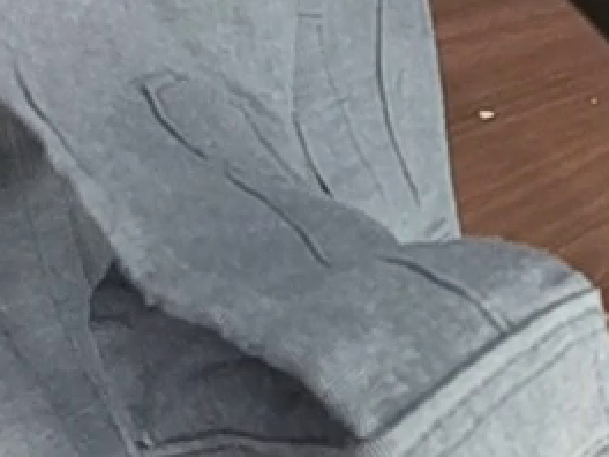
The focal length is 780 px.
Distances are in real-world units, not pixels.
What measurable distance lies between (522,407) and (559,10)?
0.339 m

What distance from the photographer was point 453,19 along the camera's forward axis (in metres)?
0.326

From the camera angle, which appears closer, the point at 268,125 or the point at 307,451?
the point at 307,451

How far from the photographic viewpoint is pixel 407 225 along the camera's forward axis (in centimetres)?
28.9

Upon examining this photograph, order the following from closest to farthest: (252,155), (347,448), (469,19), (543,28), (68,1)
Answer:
1. (347,448)
2. (68,1)
3. (252,155)
4. (469,19)
5. (543,28)

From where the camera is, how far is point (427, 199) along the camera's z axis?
11.70 inches

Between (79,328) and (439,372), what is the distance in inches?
5.57

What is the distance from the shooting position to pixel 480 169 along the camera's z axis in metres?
0.336

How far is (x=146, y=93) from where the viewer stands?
21.0cm

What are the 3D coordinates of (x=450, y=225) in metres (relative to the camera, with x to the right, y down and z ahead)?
(0.059, -0.001, 0.307)

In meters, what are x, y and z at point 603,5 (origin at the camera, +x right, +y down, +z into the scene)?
(0.065, -0.051, 0.160)

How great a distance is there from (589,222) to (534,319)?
1.059 ft

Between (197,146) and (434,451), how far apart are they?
5.69 inches

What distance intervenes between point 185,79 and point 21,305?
0.077 metres

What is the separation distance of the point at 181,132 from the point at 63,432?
0.087 metres

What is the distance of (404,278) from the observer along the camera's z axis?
0.105 metres

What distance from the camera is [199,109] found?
22.1 cm

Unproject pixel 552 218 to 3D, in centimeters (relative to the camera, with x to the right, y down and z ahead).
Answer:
(12.3, -0.6, 37.2)

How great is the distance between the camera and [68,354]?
20.5 cm

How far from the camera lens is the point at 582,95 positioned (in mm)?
394

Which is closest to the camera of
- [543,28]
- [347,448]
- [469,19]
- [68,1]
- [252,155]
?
[347,448]

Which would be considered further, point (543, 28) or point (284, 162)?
point (543, 28)

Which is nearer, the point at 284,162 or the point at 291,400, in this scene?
the point at 291,400
